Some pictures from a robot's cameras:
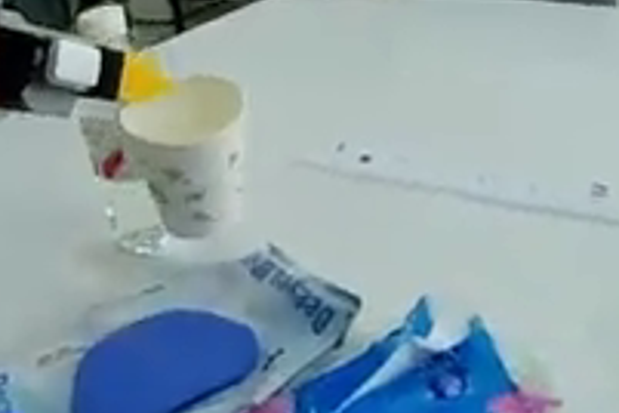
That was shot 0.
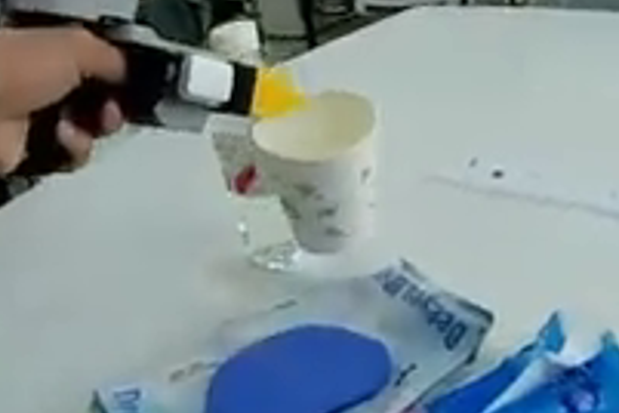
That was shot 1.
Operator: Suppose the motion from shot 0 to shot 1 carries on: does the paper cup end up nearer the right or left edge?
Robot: right
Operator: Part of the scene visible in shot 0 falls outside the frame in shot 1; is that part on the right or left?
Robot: right
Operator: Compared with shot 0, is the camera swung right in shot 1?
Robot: no
